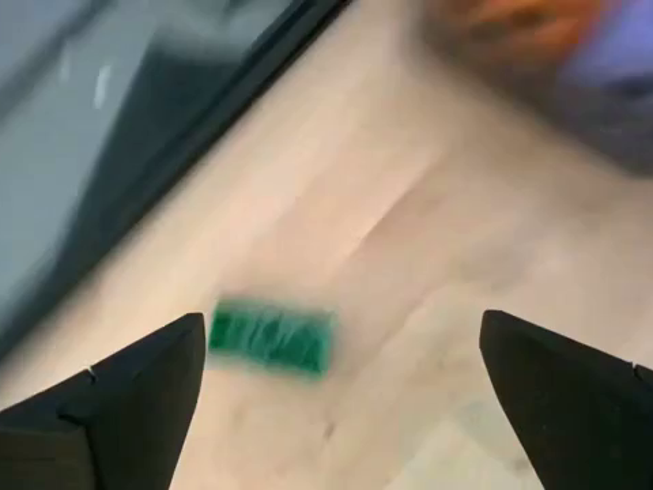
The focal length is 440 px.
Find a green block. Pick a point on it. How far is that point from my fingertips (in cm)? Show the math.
Where the fingertips would meet: pixel (339, 326), depth ≈ 11.0 cm
Green block: pixel (263, 332), depth ≈ 26.5 cm
Ahead = object depth - fingertip depth = 26.5 - 11.0 = 15.5 cm
Right of the fingertips ≈ -3.1 cm
Down from the fingertips ≈ 3.1 cm
Total distance = √(ahead² + right² + down²) = √(15.5² + (-3.1)² + 3.1²) = 16.1 cm
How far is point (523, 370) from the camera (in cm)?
8.8
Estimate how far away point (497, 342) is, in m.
0.098
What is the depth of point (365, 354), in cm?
25.5
